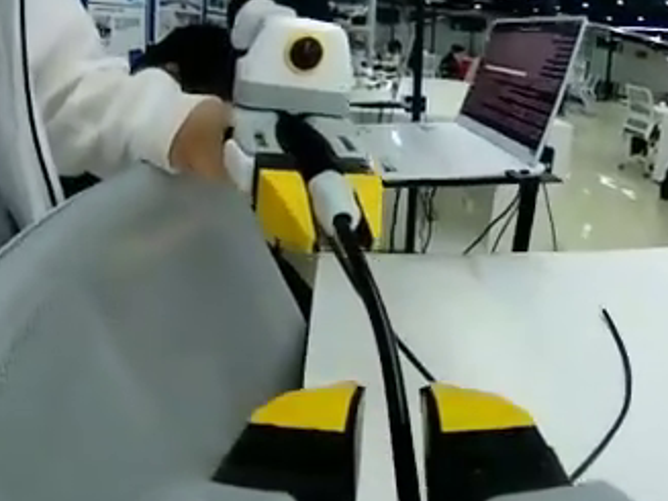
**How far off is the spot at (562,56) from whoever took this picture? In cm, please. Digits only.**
52.5

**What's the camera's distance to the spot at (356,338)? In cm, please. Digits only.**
48.8

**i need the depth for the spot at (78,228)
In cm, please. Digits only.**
25.0

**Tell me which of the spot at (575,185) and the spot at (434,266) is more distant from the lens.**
spot at (575,185)

